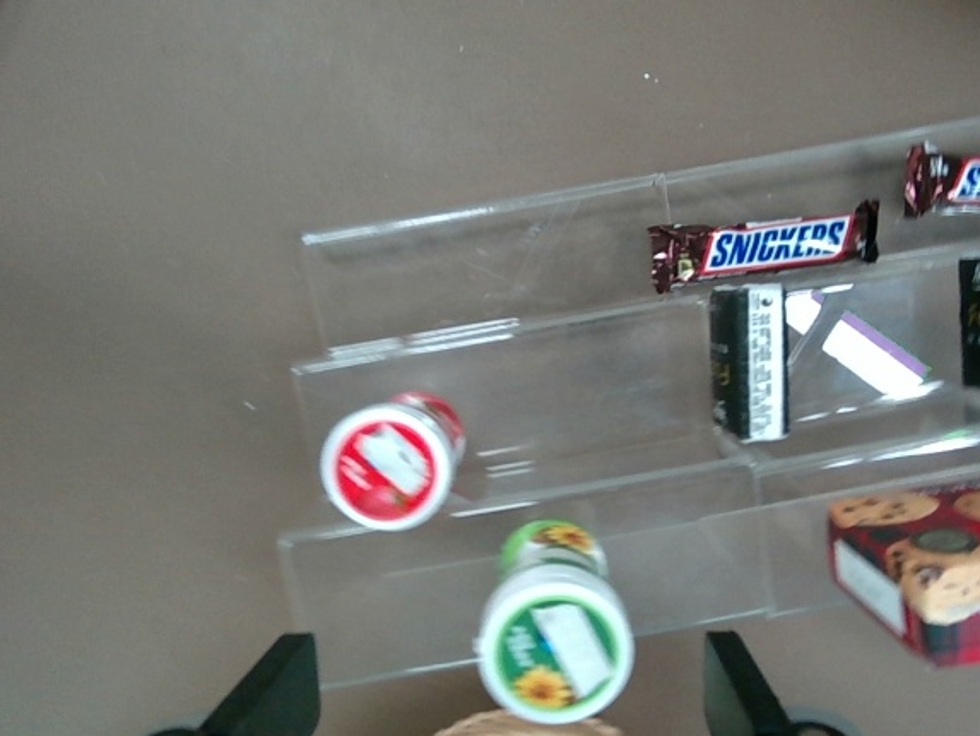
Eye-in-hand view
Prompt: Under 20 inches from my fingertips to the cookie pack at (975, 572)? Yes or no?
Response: yes

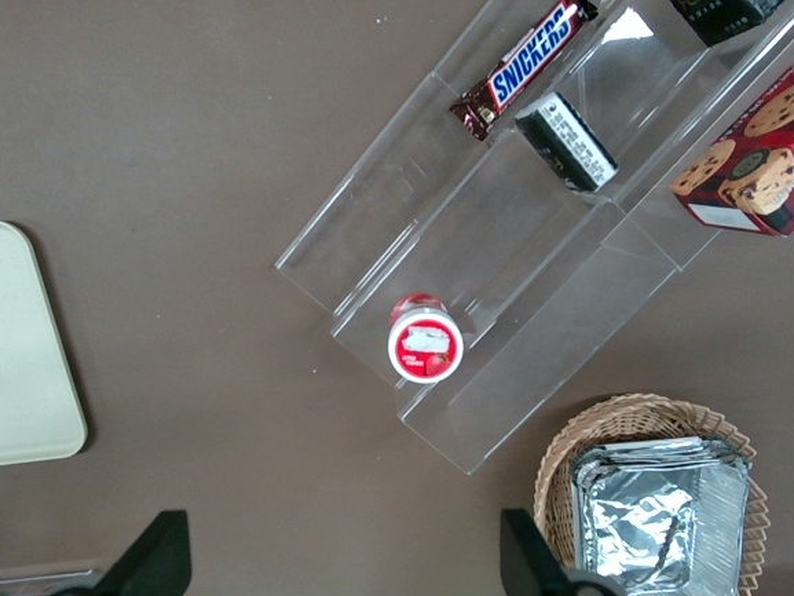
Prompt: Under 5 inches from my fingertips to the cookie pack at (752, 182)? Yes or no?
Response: no

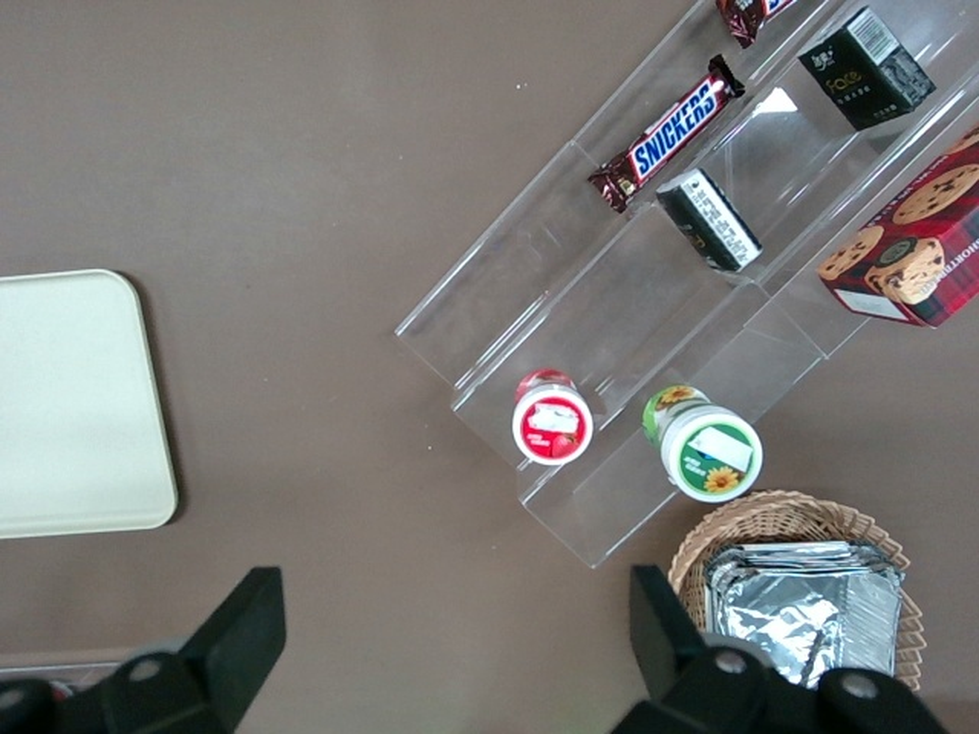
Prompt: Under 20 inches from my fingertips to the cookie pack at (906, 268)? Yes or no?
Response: yes

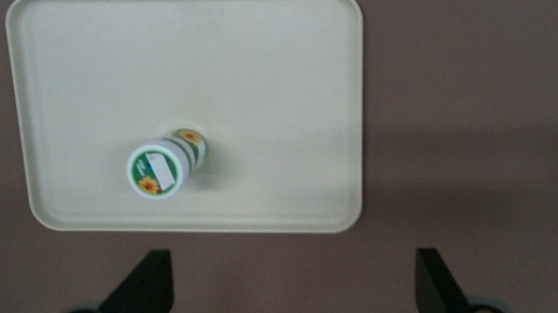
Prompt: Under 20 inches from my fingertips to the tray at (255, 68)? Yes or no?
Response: yes

